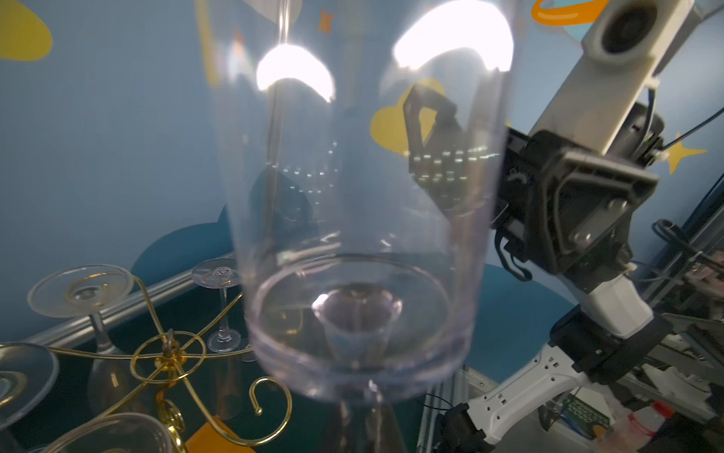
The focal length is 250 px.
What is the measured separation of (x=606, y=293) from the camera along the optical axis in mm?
305

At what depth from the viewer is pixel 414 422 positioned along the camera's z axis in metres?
0.59

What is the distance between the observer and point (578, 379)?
401 mm

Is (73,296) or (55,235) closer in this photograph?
(73,296)

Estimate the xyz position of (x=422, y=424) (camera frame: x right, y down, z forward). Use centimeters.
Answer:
(15.1, 38.5, 59.0)

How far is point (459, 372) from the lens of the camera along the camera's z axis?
2.466 ft

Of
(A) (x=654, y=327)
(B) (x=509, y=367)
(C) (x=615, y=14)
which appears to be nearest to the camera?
(C) (x=615, y=14)

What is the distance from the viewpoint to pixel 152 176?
0.52m

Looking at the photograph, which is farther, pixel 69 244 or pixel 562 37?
pixel 562 37

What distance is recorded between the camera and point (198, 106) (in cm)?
53.7

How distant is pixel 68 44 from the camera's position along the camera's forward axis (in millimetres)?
353

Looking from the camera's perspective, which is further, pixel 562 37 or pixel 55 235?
pixel 562 37

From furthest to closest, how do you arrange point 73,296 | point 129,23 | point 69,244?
1. point 69,244
2. point 129,23
3. point 73,296

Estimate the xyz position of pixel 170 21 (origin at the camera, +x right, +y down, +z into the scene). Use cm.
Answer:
(-32.2, -36.6, 44.0)

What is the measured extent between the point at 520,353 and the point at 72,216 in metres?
1.04

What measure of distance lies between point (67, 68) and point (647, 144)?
676mm

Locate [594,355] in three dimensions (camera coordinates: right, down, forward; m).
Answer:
(0.365, 0.154, 0.388)

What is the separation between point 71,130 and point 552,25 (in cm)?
85.1

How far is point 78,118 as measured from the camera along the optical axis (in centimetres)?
38.9

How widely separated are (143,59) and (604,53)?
607mm

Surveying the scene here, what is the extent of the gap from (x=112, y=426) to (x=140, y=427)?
0.02 meters

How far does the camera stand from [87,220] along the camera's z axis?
45.0 centimetres

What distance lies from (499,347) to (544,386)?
0.34 m
